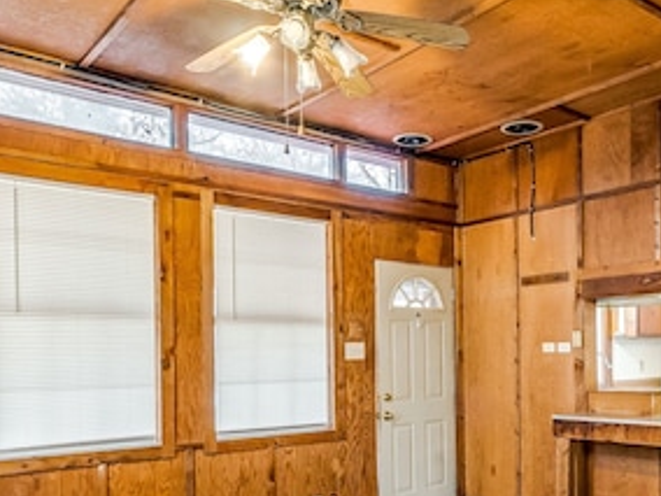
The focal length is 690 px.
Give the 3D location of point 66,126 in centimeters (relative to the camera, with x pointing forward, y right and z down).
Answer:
(460, -153, -69)

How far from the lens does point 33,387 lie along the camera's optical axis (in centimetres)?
427

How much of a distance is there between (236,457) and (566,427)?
235 cm

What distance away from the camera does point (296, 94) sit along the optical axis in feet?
16.2

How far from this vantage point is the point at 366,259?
559 centimetres

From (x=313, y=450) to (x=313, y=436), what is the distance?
106 millimetres

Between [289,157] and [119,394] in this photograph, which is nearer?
[119,394]

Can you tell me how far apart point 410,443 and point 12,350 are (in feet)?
9.81

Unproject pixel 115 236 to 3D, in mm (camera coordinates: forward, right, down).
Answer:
(4641, -1305, -41)

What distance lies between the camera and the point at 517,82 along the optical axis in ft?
14.5

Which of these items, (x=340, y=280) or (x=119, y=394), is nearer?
(x=119, y=394)

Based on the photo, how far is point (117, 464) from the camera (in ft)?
14.4

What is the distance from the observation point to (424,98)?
4795 mm

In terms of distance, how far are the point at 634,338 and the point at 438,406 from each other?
9.06ft

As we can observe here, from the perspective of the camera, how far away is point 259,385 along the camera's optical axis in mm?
5022

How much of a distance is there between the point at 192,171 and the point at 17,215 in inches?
42.8

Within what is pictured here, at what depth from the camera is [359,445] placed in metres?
5.32

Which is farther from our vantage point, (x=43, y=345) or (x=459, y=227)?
(x=459, y=227)

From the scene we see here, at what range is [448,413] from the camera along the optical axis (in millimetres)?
5834

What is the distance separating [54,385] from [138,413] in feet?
1.69

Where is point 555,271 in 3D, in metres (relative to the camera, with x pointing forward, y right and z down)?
(5.20, 1.76, 0.18)
